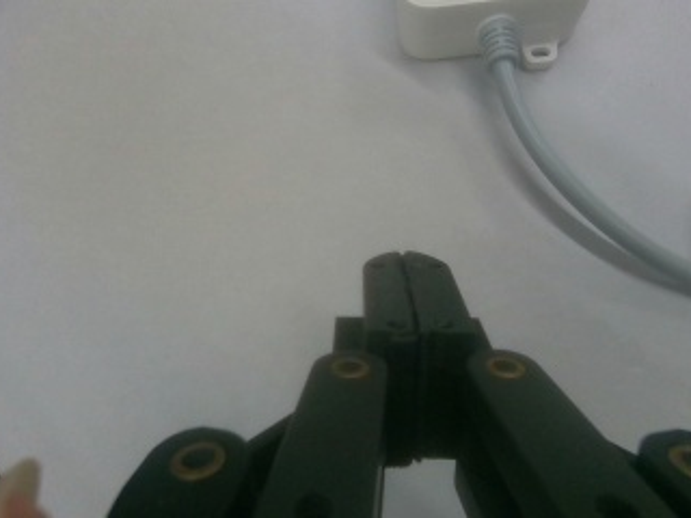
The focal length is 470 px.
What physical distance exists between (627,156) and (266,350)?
0.148 meters

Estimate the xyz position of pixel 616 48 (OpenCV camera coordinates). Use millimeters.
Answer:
(107, -83, 181)

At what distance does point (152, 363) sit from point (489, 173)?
14.0cm

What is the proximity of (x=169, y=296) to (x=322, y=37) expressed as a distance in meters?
0.123

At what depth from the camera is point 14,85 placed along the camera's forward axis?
0.689ft

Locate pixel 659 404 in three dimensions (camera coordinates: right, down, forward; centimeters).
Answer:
(10.0, 4.6, 14.5)

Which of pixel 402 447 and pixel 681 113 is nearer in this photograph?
pixel 402 447

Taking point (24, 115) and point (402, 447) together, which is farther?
point (24, 115)

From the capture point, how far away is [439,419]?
0.268 feet

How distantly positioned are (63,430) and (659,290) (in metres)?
0.209

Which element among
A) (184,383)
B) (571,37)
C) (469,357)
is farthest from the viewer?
(571,37)

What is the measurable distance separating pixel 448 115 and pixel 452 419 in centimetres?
13.3

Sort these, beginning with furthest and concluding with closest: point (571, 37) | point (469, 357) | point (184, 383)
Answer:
point (571, 37) → point (184, 383) → point (469, 357)

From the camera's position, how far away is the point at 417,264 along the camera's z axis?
0.380 ft

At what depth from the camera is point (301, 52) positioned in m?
0.198

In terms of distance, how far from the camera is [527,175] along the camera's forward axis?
6.72 inches

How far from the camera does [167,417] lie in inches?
6.37

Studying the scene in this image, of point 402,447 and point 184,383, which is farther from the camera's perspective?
point 184,383

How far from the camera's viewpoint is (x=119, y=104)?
0.201 m

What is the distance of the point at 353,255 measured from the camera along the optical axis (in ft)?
0.558

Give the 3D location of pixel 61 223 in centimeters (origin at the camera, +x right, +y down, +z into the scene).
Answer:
(-11.2, -1.4, 18.8)

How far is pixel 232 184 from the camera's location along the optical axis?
18.4 centimetres

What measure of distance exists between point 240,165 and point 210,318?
61mm
